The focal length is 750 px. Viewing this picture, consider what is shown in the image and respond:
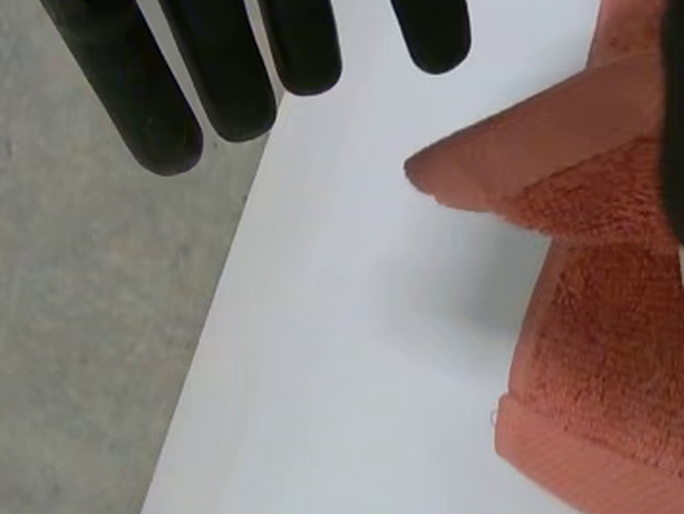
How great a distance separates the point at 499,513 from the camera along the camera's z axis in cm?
18.7

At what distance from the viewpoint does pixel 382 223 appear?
30.8 cm

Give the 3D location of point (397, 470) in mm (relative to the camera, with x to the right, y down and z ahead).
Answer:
(18, 67, 239)

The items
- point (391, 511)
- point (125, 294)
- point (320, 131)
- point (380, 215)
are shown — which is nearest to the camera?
point (391, 511)

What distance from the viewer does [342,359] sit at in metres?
0.303

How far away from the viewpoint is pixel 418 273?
26.6 cm

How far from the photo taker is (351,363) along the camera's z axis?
0.294 m

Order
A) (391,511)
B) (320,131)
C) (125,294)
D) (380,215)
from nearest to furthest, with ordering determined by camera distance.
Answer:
(391,511)
(380,215)
(320,131)
(125,294)

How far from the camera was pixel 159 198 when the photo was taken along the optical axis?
0.517 metres

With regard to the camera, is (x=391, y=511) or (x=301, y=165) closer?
(x=391, y=511)

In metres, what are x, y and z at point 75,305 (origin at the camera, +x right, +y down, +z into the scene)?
(-0.172, 0.031, 0.504)

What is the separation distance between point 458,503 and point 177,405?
360mm

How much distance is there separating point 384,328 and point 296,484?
0.078 metres

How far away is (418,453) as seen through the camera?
230 millimetres

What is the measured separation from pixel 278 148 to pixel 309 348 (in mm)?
195

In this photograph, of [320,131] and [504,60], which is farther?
[320,131]

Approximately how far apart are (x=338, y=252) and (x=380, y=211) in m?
0.038

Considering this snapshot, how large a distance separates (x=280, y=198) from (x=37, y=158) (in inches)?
6.39

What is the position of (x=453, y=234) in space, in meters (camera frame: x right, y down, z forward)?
(0.038, -0.008, 0.251)

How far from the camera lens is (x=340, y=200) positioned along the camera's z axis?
0.361 meters

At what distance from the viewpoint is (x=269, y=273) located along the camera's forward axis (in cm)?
43.0

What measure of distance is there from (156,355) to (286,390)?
0.204m

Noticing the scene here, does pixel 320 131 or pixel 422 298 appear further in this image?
pixel 320 131
